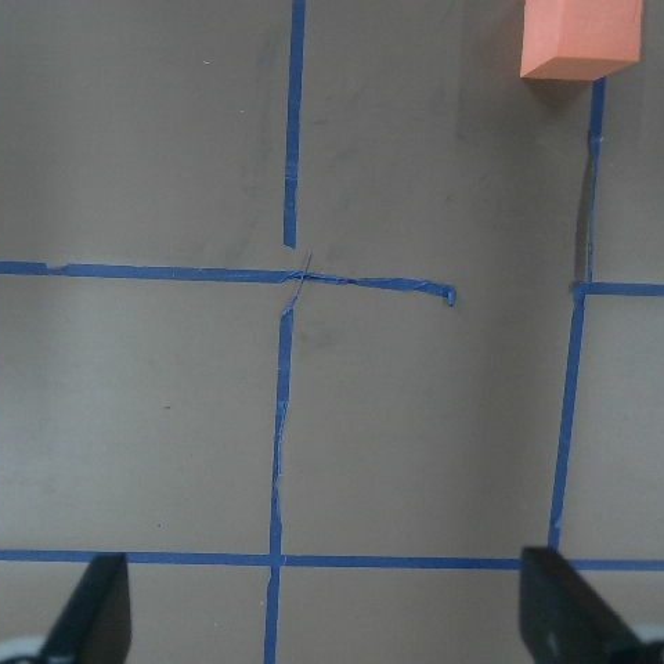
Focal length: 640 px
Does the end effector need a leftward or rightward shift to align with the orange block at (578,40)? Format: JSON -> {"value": "right"}
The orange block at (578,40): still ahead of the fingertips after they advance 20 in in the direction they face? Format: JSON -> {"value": false}
